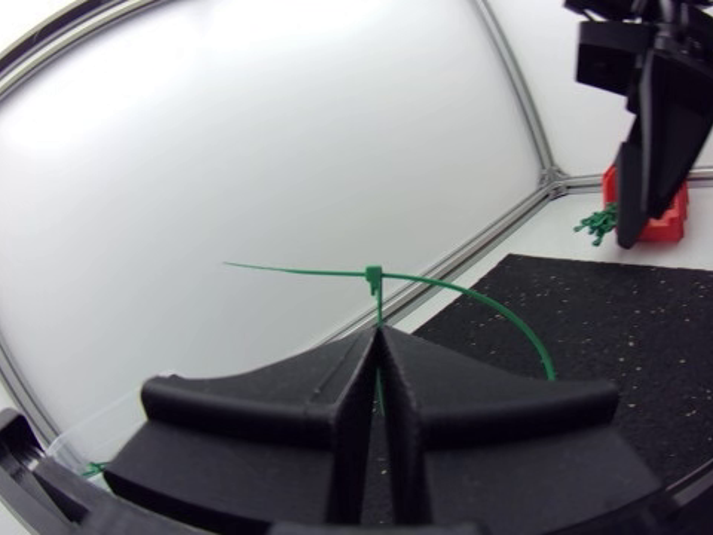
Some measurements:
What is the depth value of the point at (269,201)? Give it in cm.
55.8 cm.
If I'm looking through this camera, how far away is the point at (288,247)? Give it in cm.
58.1 cm.
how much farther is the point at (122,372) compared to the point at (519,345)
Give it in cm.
8.4 cm.
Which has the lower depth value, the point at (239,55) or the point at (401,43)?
The point at (239,55).
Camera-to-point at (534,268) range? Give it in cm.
53.2 cm.
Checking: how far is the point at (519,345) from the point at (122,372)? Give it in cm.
63.1 cm.
